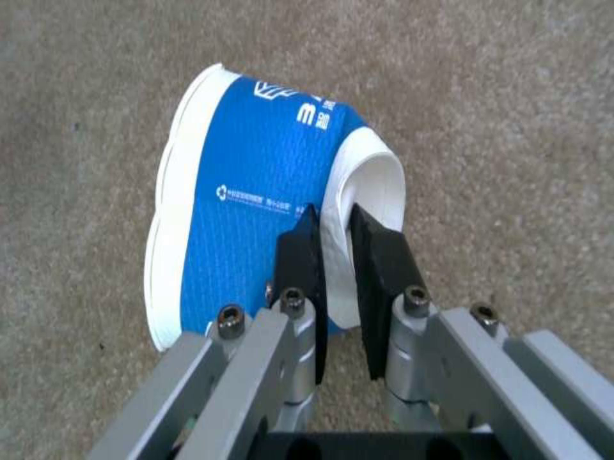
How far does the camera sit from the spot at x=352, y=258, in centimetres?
It's 13.5 centimetres away.
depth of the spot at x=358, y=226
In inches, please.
Its depth is about 4.8 inches.
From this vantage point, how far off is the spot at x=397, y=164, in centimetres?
It's 14.0 centimetres away.
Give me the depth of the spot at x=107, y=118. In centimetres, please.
25.5 centimetres, roughly.
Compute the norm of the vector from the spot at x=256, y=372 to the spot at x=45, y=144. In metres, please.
Around 0.299 metres, point to point.
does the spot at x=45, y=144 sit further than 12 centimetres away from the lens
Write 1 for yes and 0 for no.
1
